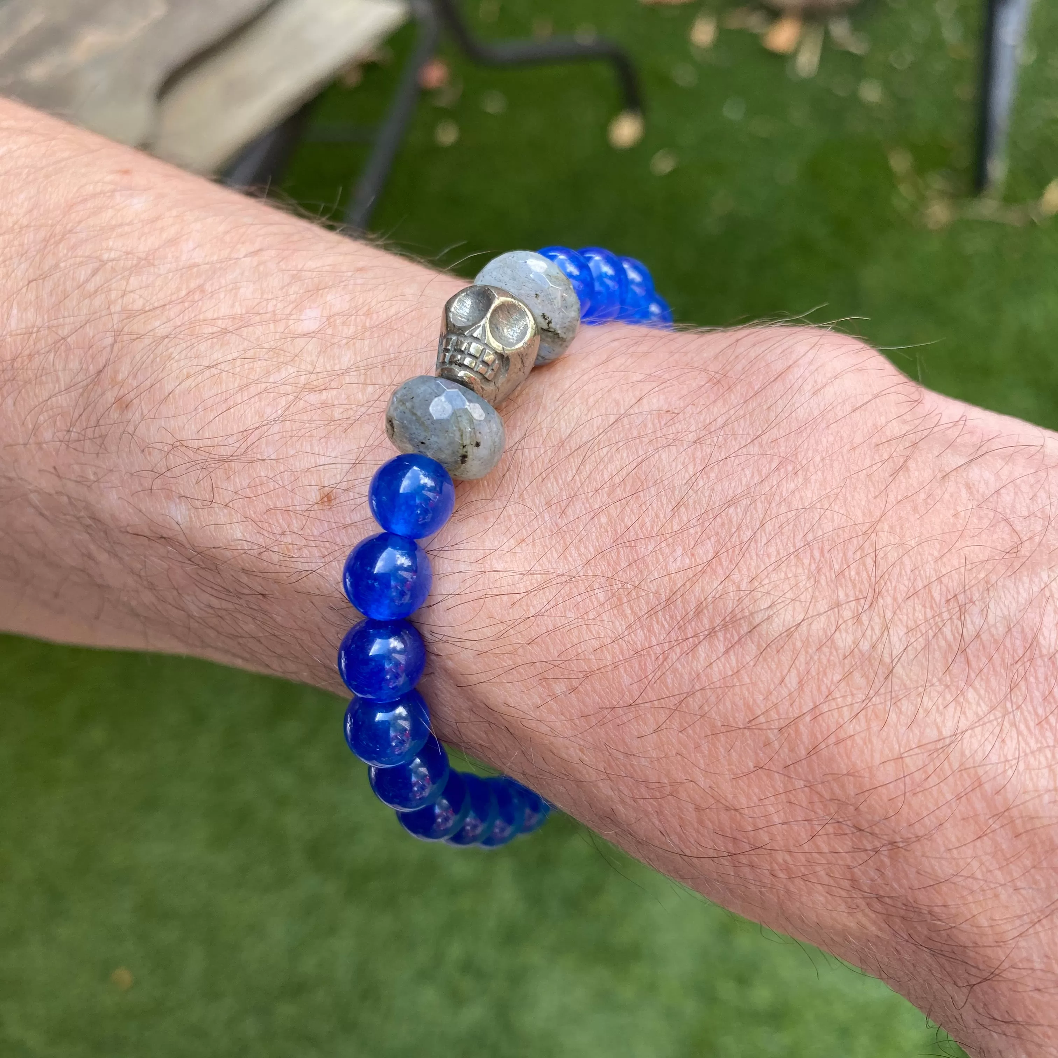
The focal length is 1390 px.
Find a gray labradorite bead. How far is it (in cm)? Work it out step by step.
Location: (445, 425)
Endpoints: (390, 397), (500, 455)
Span in pixels = √((500 - 390)² + (455 - 397)²) = 124 px
Real span ≈ 1.4 cm
Depth = focal length × real span / span in pixels = 1390 × 1.4 / 124 = 15.7 cm
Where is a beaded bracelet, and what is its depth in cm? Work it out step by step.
Location: (422, 505)
Endpoints: (401, 822), (528, 251)
Span in pixels = √((528 - 401)² + (822 - 251)²) = 585 px
Real span ≈ 6.6 cm
Depth = focal length × real span / span in pixels = 1390 × 6.6 / 585 = 15.7 cm
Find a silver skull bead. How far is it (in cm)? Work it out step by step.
Location: (487, 342)
Endpoints: (481, 286), (494, 406)
Span in pixels = √((494 - 481)² + (406 - 286)²) = 121 px
Real span ≈ 1.4 cm
Depth = focal length × real span / span in pixels = 1390 × 1.4 / 121 = 16.1 cm
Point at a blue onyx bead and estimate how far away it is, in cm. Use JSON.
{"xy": [387, 577], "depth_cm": 15.3}
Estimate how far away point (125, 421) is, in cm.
17.1
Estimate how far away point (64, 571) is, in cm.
18.9
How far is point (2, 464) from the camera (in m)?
0.178
